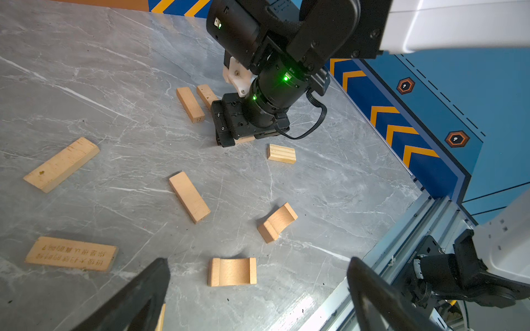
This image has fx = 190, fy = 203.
What is the length of the longer plain wooden bar at its widest or tallest, whichever is longer, in centimetres? A rough figure will do. 8 cm
distance from camera to the grooved flat wooden slab, in centimetres? A rough figure will do. 38 cm
